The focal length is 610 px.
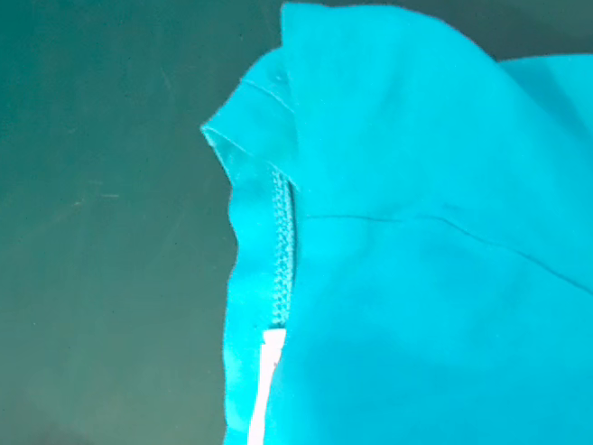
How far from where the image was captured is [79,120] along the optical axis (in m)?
0.26

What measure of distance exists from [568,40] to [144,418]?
0.600 ft

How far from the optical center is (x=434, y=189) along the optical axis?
151 millimetres

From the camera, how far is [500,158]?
0.14 meters

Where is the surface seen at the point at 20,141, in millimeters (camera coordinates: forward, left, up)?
(273, 106, 29)

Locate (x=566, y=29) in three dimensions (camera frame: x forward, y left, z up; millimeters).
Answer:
(160, -76, 50)

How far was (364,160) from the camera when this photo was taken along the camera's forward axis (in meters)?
0.16

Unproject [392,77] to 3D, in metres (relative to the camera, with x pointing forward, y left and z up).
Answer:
(0.158, -0.026, 0.035)

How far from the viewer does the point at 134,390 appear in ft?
0.76

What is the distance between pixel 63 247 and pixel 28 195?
0.092ft

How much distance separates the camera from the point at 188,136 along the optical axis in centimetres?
22.7

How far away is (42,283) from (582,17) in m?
0.21

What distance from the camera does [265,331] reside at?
0.608ft

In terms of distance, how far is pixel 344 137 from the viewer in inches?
6.36

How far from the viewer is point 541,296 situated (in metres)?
0.14
